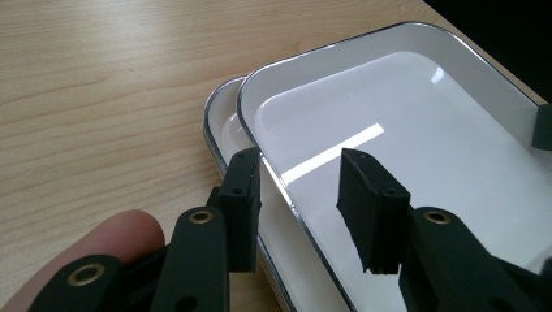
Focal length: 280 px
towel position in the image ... Can't see any towel.
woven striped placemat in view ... No.
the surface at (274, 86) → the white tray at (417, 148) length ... 0.094 m.
